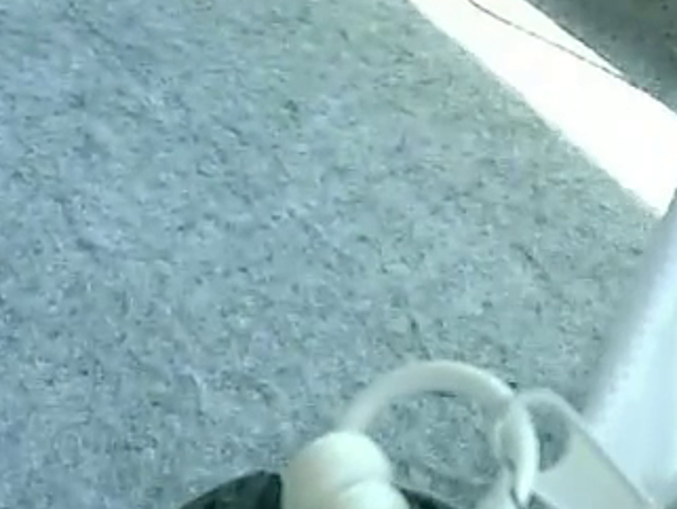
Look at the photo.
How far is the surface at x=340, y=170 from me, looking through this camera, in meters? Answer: 0.354 meters.
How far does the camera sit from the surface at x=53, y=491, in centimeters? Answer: The camera is 25.5 centimeters from the surface at x=53, y=491.
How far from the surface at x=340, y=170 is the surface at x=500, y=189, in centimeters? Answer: That's roughly 6.2 centimeters.
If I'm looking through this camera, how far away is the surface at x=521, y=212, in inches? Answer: It's roughly 14.0 inches from the lens.
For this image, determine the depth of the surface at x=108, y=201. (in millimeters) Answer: The surface at x=108, y=201 sits about 326 millimeters away.
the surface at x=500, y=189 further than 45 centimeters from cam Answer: No
